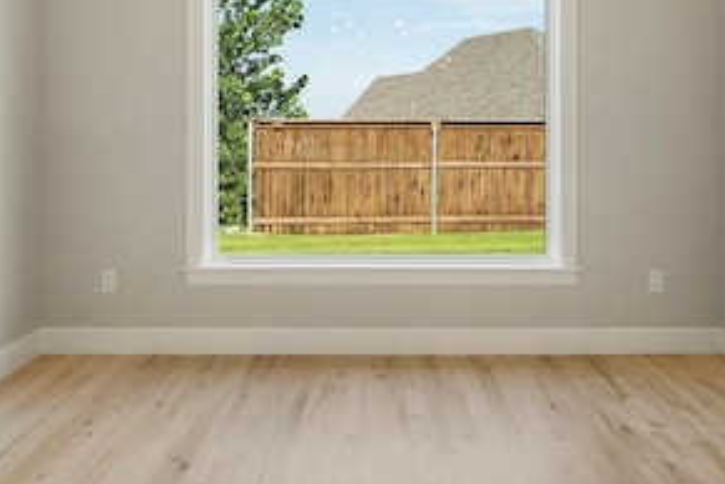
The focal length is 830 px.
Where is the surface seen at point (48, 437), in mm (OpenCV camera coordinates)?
(-1138, 694, 3181)

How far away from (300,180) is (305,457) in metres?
1.88

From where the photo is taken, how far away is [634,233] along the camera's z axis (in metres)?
4.12

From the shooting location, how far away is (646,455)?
292 centimetres

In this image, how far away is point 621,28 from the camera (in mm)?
3988

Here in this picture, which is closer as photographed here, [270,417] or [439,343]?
[270,417]

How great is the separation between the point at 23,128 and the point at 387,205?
1.87m

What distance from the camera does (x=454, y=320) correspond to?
4.22 metres

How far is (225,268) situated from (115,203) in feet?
2.06

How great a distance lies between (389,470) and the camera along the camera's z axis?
9.29 ft

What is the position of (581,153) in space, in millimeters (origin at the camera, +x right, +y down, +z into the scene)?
(1101, -448, 4082)

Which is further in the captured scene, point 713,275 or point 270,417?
point 713,275

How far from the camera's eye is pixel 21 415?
342 centimetres

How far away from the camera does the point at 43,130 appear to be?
410 cm

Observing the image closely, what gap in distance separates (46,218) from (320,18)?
171cm

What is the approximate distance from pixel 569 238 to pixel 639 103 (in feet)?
2.50

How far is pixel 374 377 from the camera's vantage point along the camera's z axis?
3.82m

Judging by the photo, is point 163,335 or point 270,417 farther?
point 163,335

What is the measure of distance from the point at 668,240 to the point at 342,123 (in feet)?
5.85

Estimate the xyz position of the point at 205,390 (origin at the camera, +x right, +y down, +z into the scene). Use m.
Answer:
(-0.67, 0.62, 3.68)

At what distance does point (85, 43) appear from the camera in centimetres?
405
